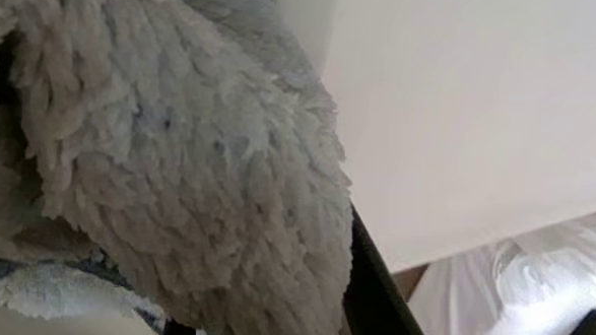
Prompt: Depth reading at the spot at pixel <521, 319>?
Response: 48.1 inches

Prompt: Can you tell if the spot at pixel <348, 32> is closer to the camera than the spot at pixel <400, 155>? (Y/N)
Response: Y

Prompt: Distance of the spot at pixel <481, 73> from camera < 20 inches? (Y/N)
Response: Y

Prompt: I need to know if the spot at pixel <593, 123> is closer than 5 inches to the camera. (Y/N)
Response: N

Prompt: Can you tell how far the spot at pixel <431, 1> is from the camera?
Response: 7.5 inches

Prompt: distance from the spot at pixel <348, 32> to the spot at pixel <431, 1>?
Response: 1.0 inches

